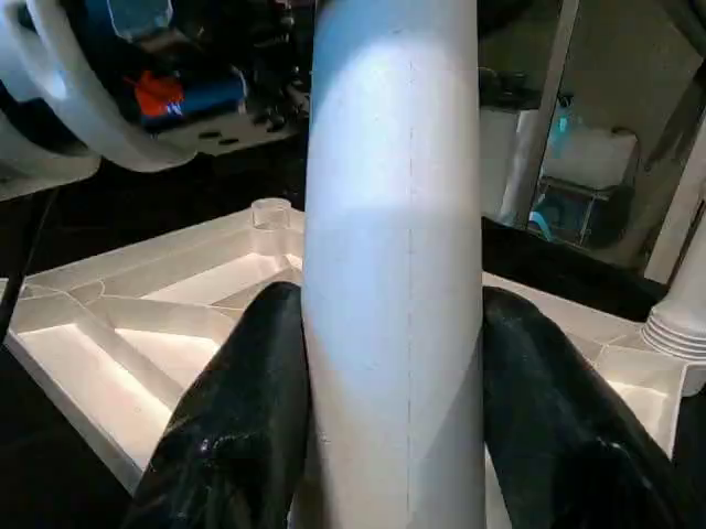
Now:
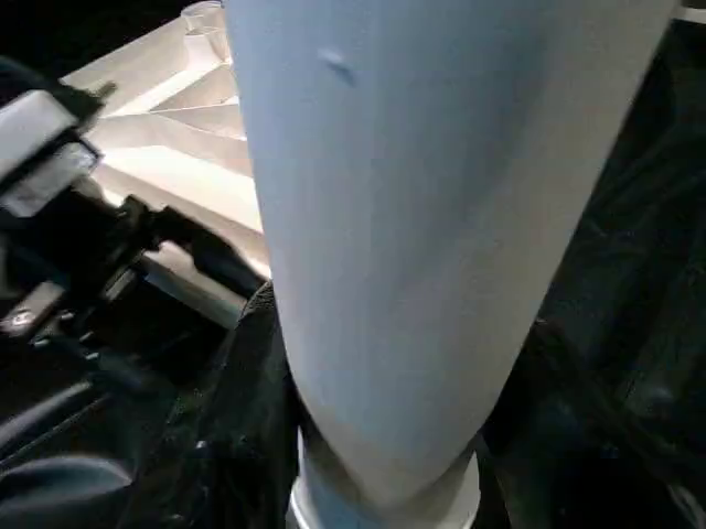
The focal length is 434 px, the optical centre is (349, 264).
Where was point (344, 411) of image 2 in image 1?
out of view
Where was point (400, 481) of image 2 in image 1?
out of view
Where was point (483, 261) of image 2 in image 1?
out of view
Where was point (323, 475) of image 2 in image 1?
out of view
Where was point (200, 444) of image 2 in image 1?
on the gripper
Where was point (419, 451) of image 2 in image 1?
out of view
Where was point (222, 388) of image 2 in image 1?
on the gripper
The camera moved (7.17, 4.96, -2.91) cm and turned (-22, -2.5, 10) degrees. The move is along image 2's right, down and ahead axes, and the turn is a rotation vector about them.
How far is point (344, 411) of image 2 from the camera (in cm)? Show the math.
In image 1: out of view, so can't triangulate
Depth ≈ 6.8 cm
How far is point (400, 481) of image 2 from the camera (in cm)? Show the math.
In image 1: out of view, so can't triangulate
Depth ≈ 7.7 cm
